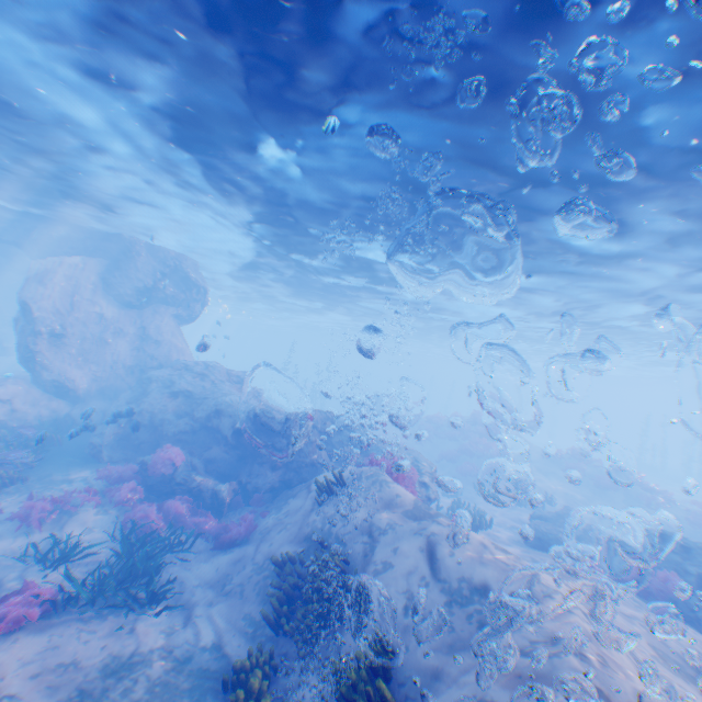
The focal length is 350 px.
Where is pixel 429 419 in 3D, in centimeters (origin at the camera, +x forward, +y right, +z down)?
(3325, 743, 649)

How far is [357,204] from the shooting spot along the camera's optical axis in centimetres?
1345

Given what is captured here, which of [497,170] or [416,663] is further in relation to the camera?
[497,170]

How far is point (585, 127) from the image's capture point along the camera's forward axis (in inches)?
315

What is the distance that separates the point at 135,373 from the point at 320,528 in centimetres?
1749

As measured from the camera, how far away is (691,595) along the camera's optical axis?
1052 centimetres

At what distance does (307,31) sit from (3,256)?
32480mm

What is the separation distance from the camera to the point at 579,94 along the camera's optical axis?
7191 mm

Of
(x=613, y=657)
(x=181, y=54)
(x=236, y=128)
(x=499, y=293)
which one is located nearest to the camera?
(x=613, y=657)

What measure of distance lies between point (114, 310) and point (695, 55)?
26013 mm

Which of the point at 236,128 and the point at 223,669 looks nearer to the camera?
the point at 223,669

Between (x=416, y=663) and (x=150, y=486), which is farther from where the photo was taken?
(x=150, y=486)

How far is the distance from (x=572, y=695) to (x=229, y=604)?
25.5ft

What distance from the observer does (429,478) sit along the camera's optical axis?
15.5m

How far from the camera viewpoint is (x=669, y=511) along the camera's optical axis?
2184cm

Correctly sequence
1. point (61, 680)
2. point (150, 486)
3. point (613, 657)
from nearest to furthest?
1. point (613, 657)
2. point (61, 680)
3. point (150, 486)

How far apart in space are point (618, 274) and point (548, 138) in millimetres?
10911

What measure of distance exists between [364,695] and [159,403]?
53.1ft

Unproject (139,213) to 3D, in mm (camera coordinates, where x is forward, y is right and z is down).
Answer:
(18156, -10922, -7121)

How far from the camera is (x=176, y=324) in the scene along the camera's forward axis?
24812mm

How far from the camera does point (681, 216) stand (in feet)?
35.7

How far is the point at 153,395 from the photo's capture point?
1833cm

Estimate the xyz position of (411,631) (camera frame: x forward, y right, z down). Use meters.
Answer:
(6.23, 1.08, 4.97)
